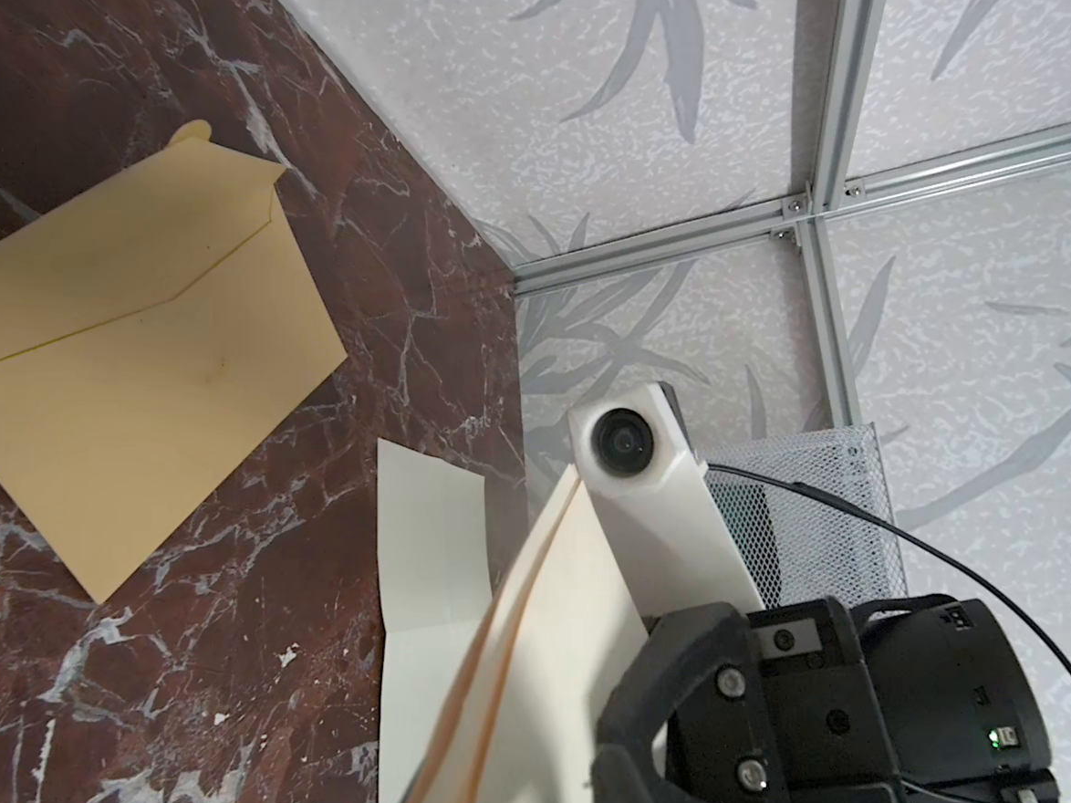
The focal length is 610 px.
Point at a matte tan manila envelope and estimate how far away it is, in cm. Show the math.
Pixel: (125, 342)
Edges: (49, 212), (246, 455)
Size in pixels = √((246 − 49)² + (455 − 212)²) = 313 px
Physical size ≈ 13.8 cm
Depth = focal length × physical size ÷ size in pixels = 610 × 13.8 ÷ 313 = 26.9 cm
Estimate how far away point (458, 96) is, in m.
0.568
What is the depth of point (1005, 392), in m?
0.664
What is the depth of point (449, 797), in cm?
7.6
